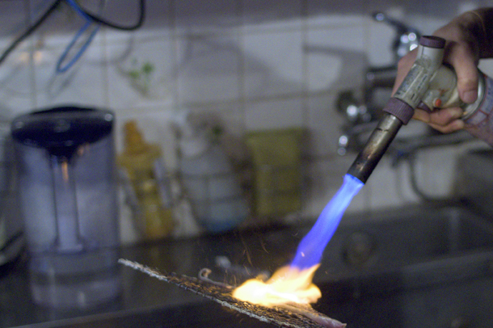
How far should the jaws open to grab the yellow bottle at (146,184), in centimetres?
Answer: Probably around 6.5 centimetres.
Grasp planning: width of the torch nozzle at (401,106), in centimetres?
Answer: 2.8 centimetres wide.
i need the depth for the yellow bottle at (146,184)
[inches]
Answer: 58.1 inches.
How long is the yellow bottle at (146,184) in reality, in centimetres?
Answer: It measures roughly 18.8 centimetres.
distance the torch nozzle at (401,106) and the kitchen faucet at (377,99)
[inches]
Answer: About 24.8 inches, straight-line.
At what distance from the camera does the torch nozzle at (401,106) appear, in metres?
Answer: About 0.978 metres.
